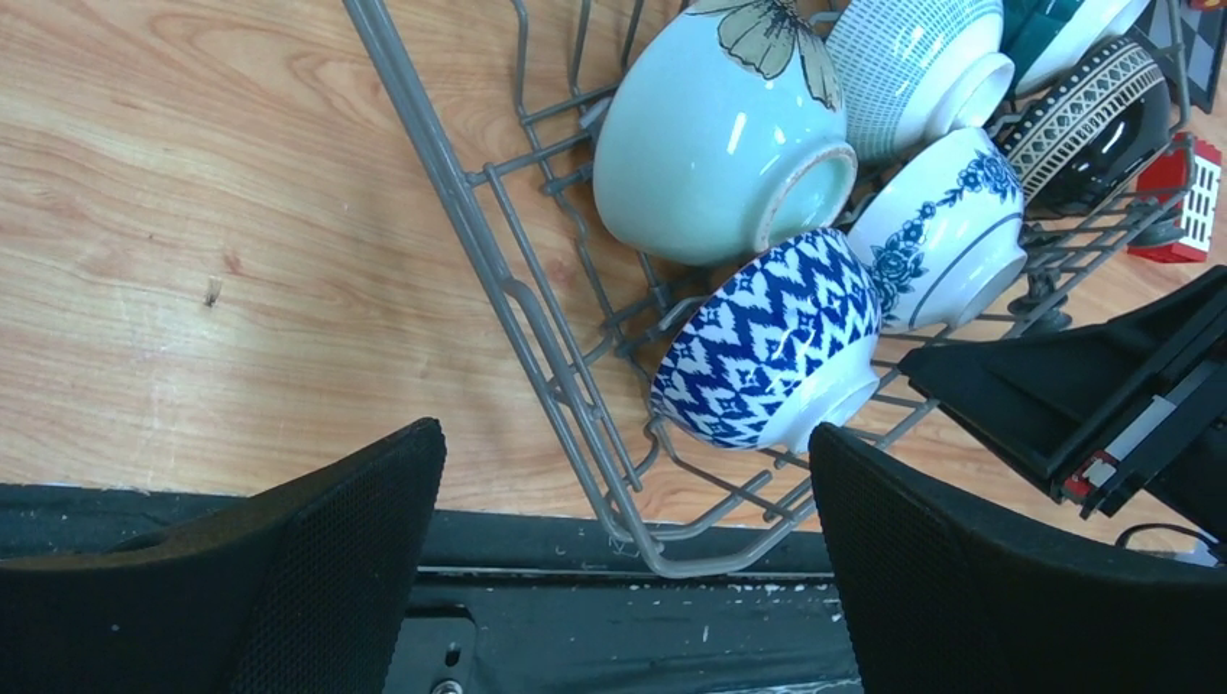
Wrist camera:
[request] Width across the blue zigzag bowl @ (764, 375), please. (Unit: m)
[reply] 0.097
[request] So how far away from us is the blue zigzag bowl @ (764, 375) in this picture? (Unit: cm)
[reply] 23.6
